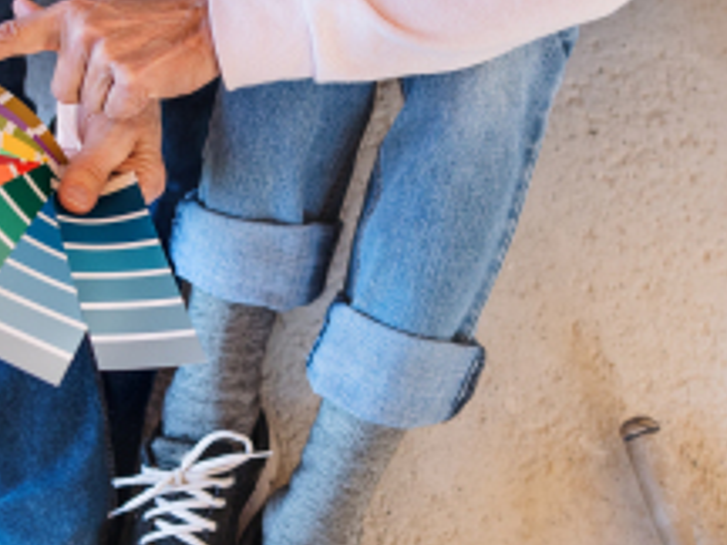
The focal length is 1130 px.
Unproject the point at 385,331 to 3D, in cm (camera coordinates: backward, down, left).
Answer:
(-74, 4, -1)

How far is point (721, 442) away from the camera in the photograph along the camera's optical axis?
3.33ft

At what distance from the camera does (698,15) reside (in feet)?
3.76

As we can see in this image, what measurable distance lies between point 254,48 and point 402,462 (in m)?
0.44

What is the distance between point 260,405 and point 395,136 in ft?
0.86

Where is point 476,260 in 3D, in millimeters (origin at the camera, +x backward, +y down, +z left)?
(-741, -6, -71)

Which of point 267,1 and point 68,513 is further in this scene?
point 68,513

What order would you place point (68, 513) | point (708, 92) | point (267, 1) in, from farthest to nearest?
point (708, 92) → point (68, 513) → point (267, 1)

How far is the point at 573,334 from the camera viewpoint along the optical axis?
1.04 meters

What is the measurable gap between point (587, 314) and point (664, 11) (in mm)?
317

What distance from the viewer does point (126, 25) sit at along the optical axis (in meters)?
0.66

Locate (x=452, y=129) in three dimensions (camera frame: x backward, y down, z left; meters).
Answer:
(-0.73, -0.09, -0.05)

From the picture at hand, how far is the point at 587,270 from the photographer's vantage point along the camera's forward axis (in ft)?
3.46

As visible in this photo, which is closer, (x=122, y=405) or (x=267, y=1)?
(x=267, y=1)

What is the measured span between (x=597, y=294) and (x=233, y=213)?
43 centimetres

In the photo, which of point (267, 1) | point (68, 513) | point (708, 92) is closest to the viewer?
point (267, 1)

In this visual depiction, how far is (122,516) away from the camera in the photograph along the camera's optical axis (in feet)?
2.80

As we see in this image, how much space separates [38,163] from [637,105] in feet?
2.05

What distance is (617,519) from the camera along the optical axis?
99 cm

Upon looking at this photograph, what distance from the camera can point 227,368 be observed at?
2.66 feet

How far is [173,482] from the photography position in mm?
825

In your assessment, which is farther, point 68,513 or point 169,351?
point 68,513

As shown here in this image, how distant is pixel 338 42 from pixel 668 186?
0.53 metres
